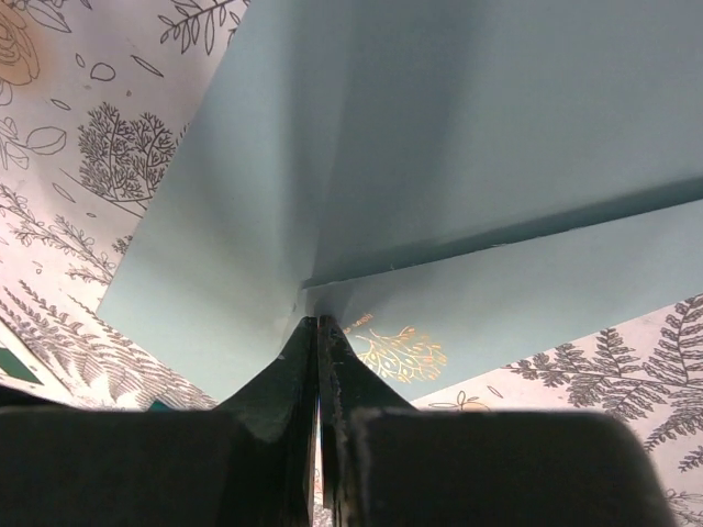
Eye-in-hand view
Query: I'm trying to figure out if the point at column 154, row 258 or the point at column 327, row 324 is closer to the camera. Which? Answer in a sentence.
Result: The point at column 327, row 324 is nearer.
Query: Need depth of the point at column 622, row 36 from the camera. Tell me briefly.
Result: 8.1 cm.
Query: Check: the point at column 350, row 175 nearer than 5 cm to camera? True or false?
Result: False.
